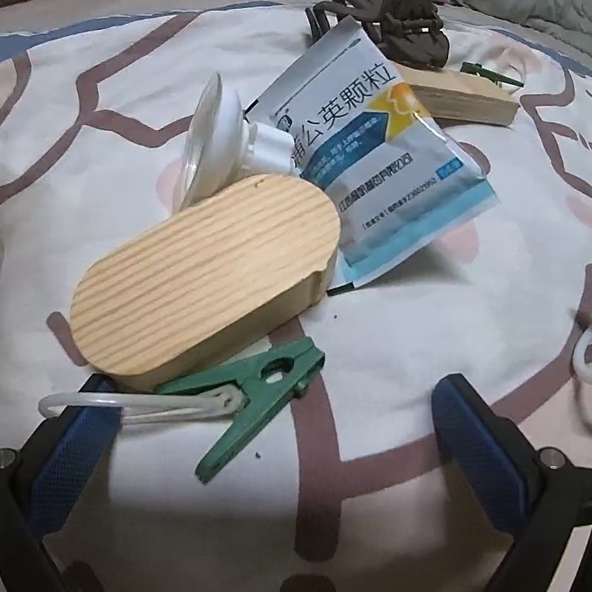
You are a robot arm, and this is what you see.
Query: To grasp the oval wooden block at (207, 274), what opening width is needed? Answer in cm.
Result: 4.7 cm.
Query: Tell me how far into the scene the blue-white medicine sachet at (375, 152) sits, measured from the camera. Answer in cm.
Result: 12.0 cm.
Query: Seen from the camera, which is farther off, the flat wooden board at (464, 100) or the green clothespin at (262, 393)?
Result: The flat wooden board.
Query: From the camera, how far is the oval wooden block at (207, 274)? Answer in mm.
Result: 107 mm.
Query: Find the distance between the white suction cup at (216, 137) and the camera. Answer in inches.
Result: 4.4 in.
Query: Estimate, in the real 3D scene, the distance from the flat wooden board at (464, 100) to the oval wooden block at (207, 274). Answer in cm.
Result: 16.1 cm.
